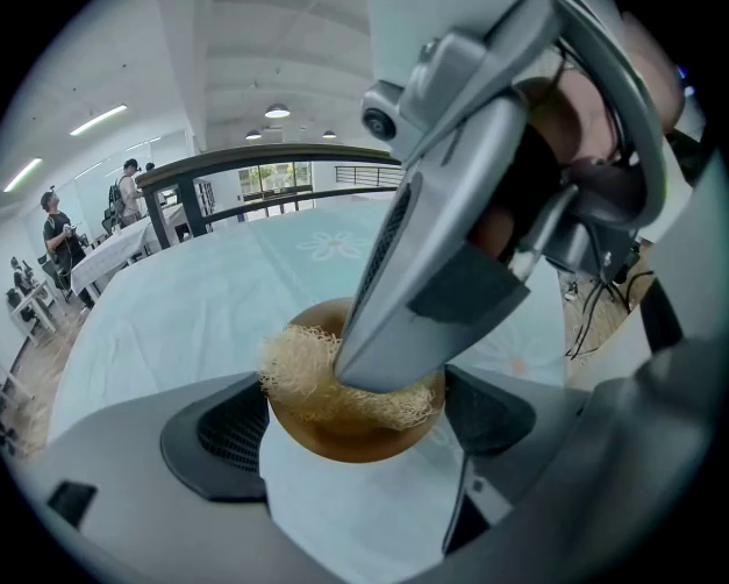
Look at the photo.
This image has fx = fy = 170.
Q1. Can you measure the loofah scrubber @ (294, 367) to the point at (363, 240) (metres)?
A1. approx. 0.353 metres

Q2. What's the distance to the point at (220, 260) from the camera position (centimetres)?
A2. approx. 30.7 centimetres

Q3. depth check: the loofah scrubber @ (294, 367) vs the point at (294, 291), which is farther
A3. the point at (294, 291)

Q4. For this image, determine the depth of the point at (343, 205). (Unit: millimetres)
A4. approx. 698 millimetres

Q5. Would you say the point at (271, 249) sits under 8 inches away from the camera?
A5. no

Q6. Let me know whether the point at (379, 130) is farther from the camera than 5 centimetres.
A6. yes

